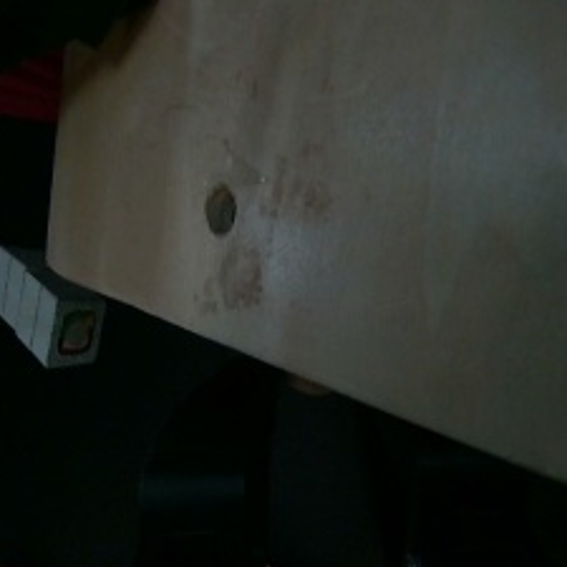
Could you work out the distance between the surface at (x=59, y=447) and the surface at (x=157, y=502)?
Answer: Approx. 284 mm.
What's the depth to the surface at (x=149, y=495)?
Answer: Approx. 71 mm.
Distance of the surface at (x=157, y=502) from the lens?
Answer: Approx. 70 mm.
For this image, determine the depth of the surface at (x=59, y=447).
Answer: Approx. 303 mm.
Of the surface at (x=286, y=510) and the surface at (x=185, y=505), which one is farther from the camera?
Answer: The surface at (x=286, y=510).
